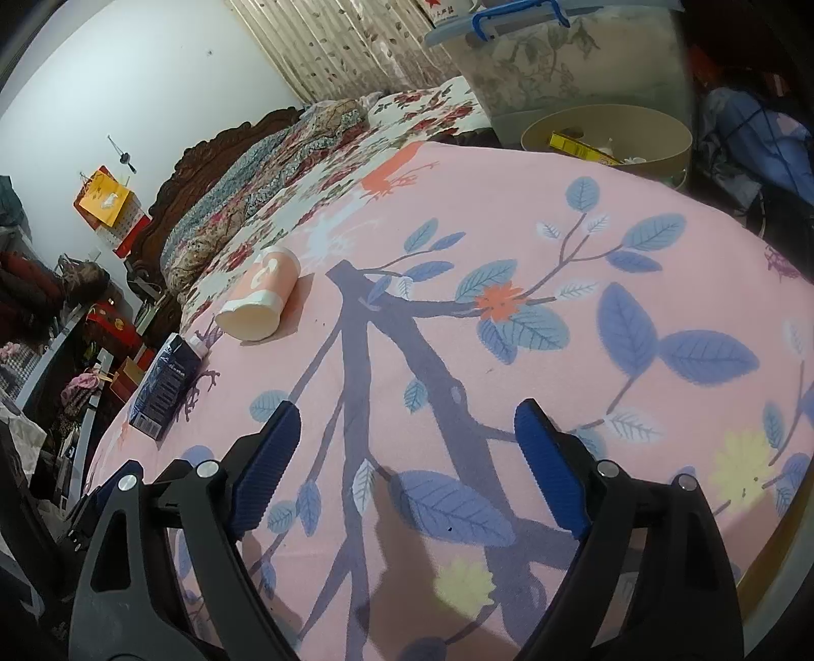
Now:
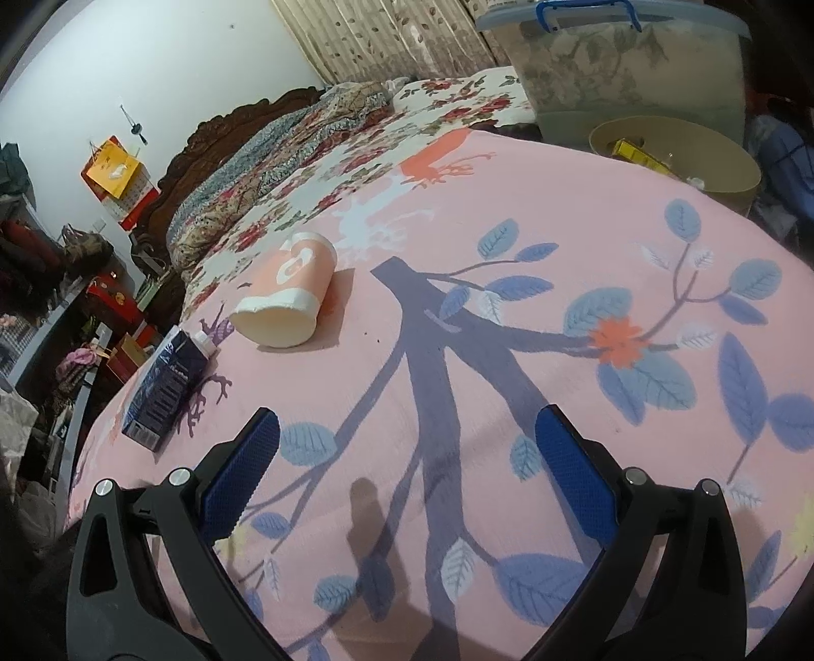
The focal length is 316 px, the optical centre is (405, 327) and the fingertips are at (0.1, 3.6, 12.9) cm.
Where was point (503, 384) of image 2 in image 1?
[405, 343]
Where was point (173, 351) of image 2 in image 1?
[171, 352]
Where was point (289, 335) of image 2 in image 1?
[261, 329]
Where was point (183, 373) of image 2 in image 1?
[180, 371]
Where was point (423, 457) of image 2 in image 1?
[344, 403]
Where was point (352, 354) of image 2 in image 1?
[304, 337]
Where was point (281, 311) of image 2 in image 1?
[252, 308]
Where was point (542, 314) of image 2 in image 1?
[441, 288]
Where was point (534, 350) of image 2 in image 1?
[431, 316]
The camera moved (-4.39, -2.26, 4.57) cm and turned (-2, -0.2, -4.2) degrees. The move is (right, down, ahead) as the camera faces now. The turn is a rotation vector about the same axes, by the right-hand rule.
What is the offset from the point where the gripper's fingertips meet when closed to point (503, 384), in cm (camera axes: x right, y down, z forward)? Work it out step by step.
Match in image 1: (405, 343)
Lens distortion: small
Corrected for the turn = (405, 343) rotated by (2, 0.2, 4.2) degrees = (405, 332)
Disparity in x = 405 − 503 = -98 px
Pixels from centre = 405 − 405 = 0 px
Depth = (focal length × move right − pixels from centre × move ahead) / disparity = (316 × (-4.39) − 0 × 4.57) / (-98) = (-1387.24 − 0) / (-98) = -1387.24 / (-98) = 14.2 cm
Right of the camera ≈ 4.6 cm
Down from the camera ≈ 2.7 cm
From the fingertips = (right, down, depth) − fingertips = (4.6, 2.7, 14.2) − (0.1, 3.6, 12.9) = (4.5, -0.9, 1.3) cm
Between the fingers? maybe
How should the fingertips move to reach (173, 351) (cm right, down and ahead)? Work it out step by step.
Match in image 1: (171, 352)
Lens distortion: too large to triangulate
Depth by eye ≈ 23.6 cm
Right of the camera ≈ -21.8 cm
Down from the camera ≈ 2.3 cm
From the fingertips = (right, down, depth) − fingertips = (-21.8, 2.3, 23.6) − (0.1, 3.6, 12.9) = (-21.9, -1.3, 10.7) cm
Between the fingers? no
